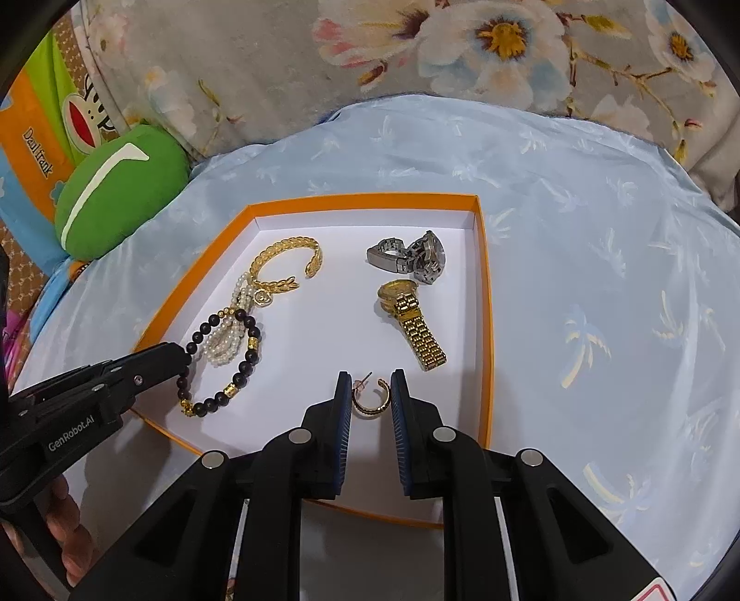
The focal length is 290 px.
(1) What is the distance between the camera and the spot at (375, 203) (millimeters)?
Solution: 217 millimeters
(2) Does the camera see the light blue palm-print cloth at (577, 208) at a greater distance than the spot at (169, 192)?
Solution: no
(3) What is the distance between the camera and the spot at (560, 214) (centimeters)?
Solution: 20.3 centimeters
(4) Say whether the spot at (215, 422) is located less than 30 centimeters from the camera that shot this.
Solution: yes
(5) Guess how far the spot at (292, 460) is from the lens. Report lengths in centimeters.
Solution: 6.8 centimeters
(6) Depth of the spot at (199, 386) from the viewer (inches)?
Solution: 6.1 inches
